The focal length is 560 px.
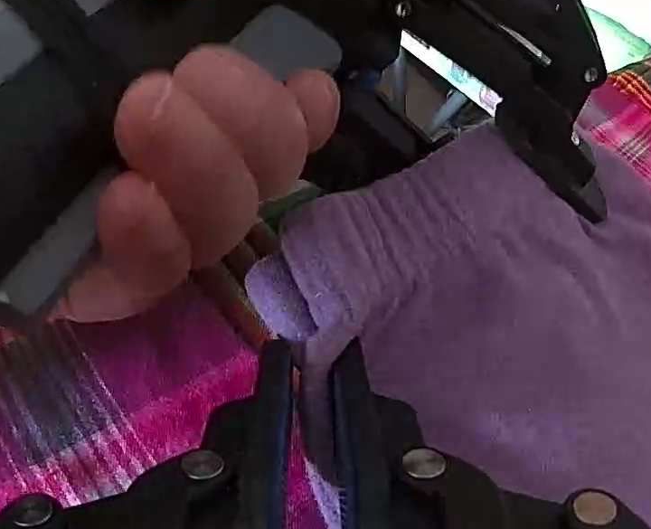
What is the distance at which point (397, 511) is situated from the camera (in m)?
0.076

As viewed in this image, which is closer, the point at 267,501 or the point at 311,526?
the point at 267,501

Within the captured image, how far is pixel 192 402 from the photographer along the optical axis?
0.454 feet

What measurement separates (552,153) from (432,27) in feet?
0.194

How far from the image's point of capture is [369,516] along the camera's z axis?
7.4 centimetres

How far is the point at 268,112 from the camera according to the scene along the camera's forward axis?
3.22 inches

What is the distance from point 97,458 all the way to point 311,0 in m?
0.115

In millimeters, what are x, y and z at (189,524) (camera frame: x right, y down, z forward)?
(-19, 37, 71)

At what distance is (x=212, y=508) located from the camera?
0.077 metres

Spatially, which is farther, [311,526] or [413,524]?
[311,526]

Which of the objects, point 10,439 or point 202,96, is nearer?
point 202,96

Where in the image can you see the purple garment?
(634, 371)

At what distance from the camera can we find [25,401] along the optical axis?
12.8 cm

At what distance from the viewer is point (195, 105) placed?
7.6 centimetres

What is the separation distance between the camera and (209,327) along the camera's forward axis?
6.03 inches

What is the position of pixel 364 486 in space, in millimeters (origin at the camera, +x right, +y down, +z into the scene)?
(6, 34, 79)

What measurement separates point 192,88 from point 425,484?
6.7 cm
